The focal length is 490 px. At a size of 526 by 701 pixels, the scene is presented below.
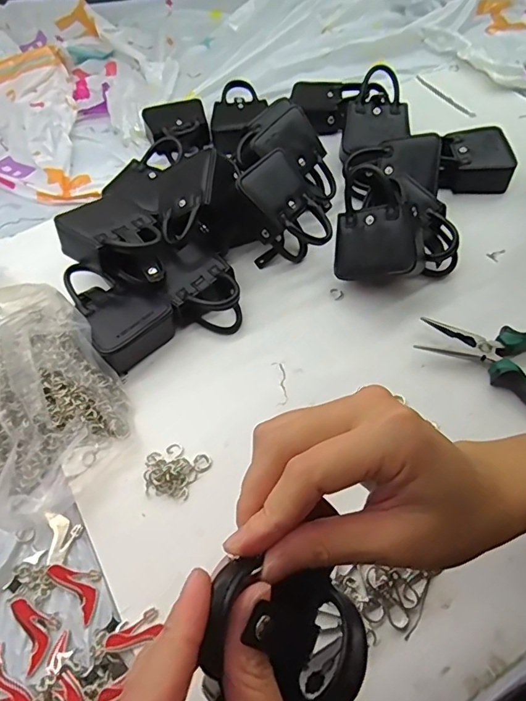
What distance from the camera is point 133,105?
0.617m

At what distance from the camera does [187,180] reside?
0.467m

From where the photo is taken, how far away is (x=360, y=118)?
0.546 metres

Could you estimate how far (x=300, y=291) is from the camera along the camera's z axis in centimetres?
47.8

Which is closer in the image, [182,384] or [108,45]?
[182,384]

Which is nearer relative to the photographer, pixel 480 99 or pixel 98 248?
pixel 98 248

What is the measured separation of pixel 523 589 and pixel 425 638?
0.252ft

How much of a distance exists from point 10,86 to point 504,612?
77.8cm

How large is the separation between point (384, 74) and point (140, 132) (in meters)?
0.303

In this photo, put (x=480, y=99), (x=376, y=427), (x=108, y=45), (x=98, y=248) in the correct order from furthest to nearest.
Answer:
(x=108, y=45)
(x=480, y=99)
(x=98, y=248)
(x=376, y=427)

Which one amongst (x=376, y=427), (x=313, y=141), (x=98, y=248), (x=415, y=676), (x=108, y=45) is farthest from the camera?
(x=108, y=45)

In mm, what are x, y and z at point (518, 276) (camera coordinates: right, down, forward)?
(253, -74, 487)

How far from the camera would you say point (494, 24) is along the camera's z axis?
72.8 cm

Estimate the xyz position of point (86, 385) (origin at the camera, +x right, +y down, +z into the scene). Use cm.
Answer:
(-14.7, 2.9, 40.7)

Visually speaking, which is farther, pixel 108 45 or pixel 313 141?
pixel 108 45

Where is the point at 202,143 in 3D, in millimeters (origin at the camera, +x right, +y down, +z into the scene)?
(-74, -252, 596)

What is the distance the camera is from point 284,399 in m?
0.415

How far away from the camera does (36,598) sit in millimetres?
336

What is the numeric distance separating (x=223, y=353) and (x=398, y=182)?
0.233m

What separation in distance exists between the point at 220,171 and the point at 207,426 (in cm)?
23.8

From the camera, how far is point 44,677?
1.010 feet

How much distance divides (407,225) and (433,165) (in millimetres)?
107

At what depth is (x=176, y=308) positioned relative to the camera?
43.6cm
